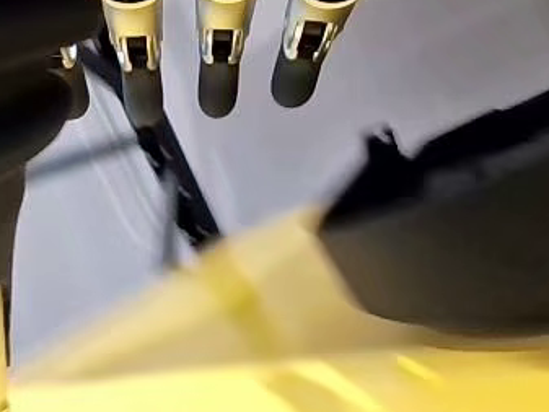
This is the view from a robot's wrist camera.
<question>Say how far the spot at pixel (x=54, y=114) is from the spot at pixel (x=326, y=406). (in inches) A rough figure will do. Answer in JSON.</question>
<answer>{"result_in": 6}</answer>
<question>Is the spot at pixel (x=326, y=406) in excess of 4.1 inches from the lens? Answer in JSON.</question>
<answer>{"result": true}</answer>
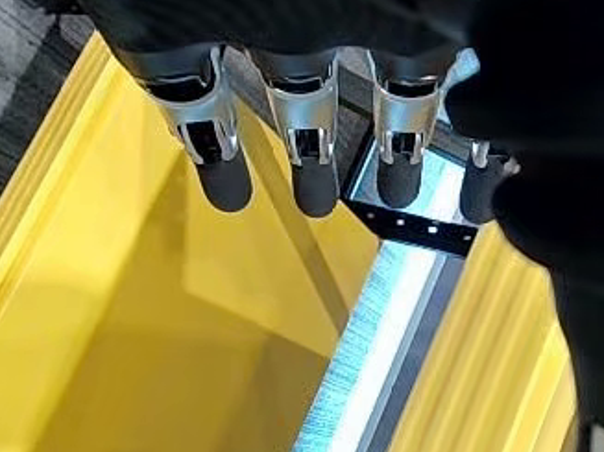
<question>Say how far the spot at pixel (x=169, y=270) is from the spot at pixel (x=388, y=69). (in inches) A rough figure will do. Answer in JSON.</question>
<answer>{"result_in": 12}</answer>
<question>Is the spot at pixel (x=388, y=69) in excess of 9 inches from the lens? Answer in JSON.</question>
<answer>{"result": false}</answer>
